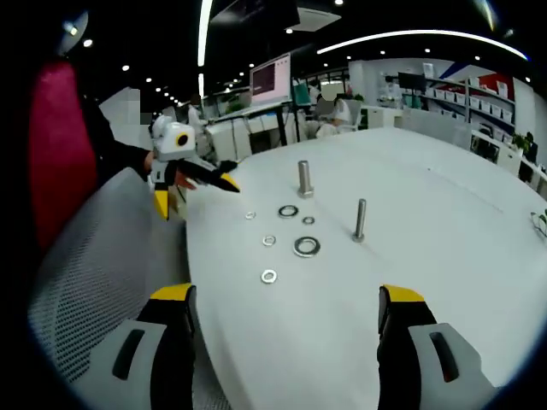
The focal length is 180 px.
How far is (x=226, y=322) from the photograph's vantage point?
0.156m

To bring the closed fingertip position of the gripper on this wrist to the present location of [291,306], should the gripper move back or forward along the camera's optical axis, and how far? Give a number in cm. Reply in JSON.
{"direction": "forward", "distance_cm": 4.0}

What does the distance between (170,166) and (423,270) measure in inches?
16.06

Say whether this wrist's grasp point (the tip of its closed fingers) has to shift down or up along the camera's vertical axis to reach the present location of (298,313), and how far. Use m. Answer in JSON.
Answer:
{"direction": "down", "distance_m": 0.041}

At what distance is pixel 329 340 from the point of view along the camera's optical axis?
12.8 cm

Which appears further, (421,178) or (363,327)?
(421,178)

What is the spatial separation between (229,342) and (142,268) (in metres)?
0.140

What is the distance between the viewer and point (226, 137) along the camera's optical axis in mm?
1992

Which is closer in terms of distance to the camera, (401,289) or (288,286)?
(401,289)

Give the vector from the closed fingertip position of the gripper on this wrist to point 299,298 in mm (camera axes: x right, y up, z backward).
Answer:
(16, -32, -47)

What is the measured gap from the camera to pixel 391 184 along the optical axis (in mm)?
335

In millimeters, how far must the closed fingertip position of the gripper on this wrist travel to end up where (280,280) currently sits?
72

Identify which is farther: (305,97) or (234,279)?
(305,97)

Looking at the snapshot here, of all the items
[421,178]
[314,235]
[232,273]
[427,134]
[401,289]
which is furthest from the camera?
[427,134]

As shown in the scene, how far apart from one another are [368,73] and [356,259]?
16.105 feet

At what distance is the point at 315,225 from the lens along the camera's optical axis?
26.8 cm

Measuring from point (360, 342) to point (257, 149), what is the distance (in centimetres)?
243.7

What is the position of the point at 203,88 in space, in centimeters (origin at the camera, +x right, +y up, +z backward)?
(-211.4, 333.8, -387.8)

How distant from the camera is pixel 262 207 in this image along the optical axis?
333mm

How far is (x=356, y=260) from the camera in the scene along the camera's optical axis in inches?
7.90

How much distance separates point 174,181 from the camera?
30.5cm

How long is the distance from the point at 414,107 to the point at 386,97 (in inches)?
31.35

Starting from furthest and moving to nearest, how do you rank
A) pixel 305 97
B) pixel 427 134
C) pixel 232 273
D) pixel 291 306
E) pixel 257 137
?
pixel 257 137
pixel 305 97
pixel 427 134
pixel 232 273
pixel 291 306

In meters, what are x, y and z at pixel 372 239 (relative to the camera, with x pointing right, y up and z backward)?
(0.125, -0.042, -0.222)

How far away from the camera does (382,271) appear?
0.178 metres

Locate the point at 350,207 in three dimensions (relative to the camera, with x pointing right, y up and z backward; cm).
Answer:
(12.0, 0.3, -29.2)

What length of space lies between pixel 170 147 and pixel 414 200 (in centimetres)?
44.3
